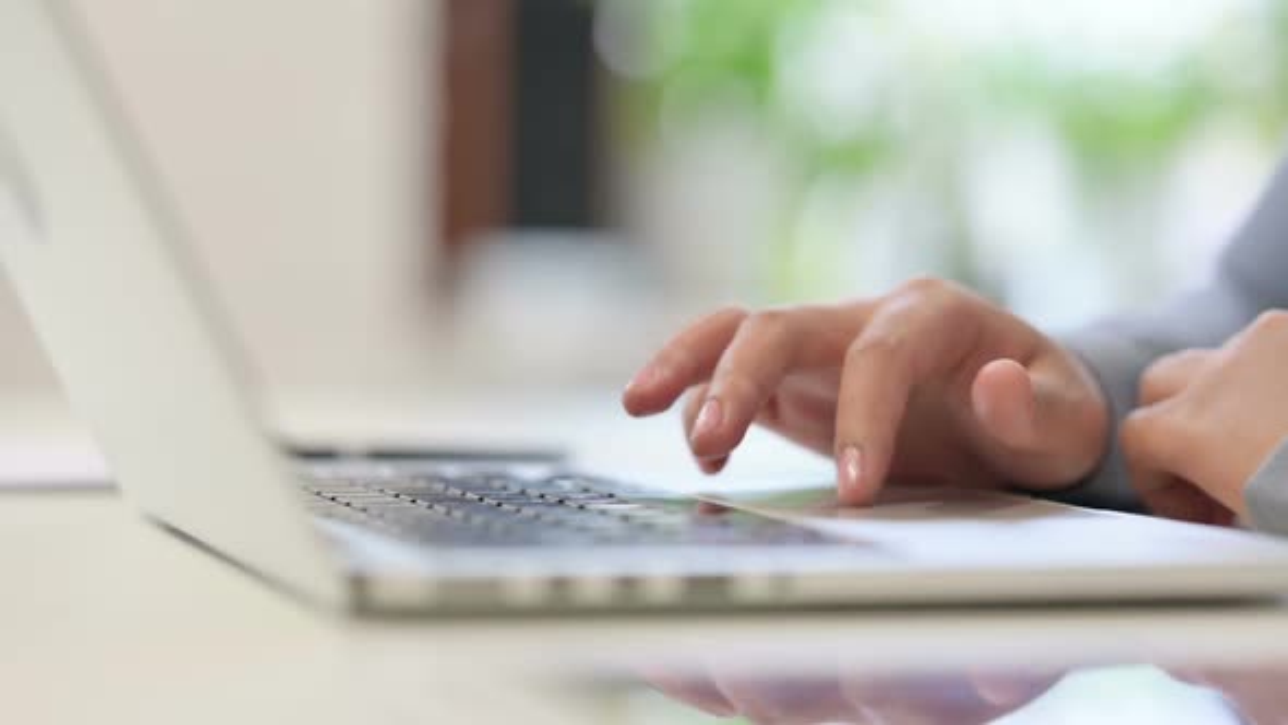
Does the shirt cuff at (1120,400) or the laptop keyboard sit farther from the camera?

The shirt cuff

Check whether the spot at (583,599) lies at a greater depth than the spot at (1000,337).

No

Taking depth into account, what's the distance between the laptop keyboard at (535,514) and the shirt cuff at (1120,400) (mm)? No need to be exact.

255 mm

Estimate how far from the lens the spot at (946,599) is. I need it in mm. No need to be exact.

622 mm

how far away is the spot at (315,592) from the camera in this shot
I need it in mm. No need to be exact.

604 mm

